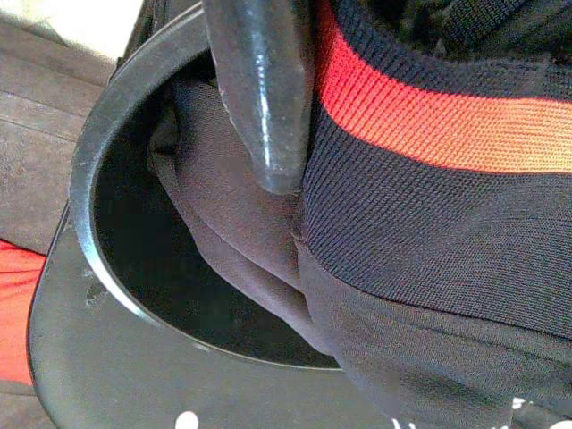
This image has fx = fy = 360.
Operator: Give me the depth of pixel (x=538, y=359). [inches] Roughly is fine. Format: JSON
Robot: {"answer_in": 4}
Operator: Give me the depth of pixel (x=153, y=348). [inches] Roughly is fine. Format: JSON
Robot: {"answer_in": 12}
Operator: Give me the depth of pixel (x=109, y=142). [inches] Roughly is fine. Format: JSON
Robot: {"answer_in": 5}
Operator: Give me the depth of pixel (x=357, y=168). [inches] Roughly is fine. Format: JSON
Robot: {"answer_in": 3}
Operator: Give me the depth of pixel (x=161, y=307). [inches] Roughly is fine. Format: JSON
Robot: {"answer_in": 9}
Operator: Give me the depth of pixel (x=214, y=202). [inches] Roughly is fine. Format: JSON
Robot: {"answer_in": 5}
